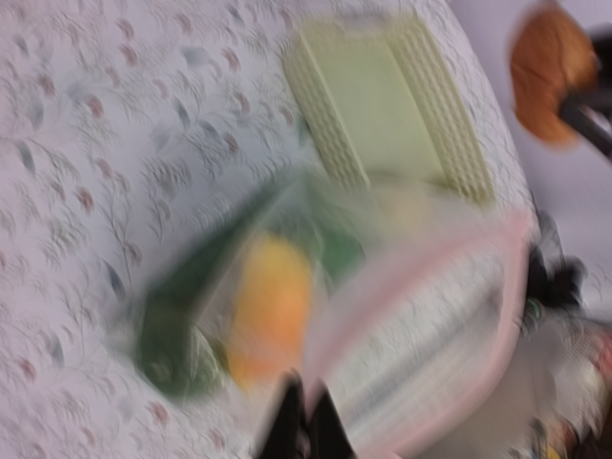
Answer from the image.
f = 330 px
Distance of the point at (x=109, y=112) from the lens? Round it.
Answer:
approximately 30 centimeters
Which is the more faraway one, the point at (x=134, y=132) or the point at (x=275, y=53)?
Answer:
the point at (x=275, y=53)
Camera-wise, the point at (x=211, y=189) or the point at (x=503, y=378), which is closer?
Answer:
the point at (x=211, y=189)
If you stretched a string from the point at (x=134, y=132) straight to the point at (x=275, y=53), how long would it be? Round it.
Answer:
approximately 20 centimeters
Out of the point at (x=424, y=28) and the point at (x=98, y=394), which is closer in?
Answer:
the point at (x=98, y=394)
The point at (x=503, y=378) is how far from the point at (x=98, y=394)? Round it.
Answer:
approximately 69 centimeters
